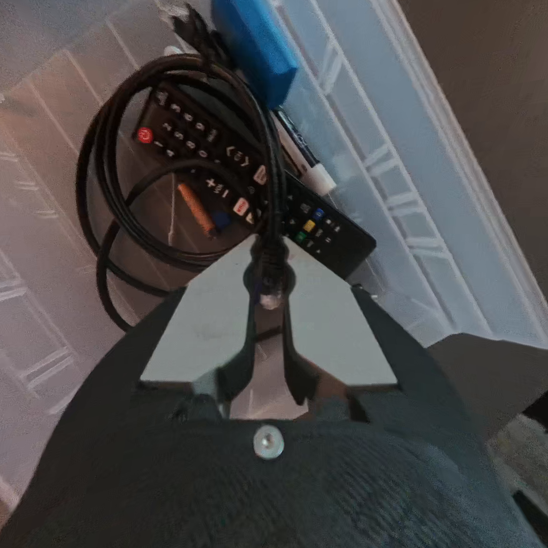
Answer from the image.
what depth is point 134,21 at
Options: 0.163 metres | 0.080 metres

0.163 metres

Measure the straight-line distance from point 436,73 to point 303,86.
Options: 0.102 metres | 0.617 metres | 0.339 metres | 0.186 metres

0.102 metres

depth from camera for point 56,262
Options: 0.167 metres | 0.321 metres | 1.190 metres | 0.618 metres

0.167 metres

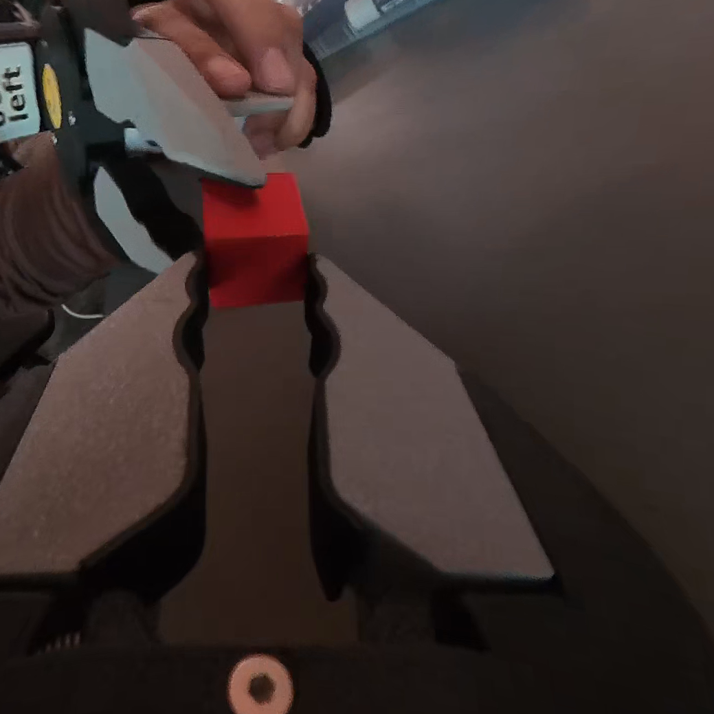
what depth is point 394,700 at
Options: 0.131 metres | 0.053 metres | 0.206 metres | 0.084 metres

0.053 metres

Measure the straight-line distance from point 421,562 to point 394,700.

0.018 metres

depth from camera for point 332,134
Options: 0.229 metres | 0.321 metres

0.321 metres

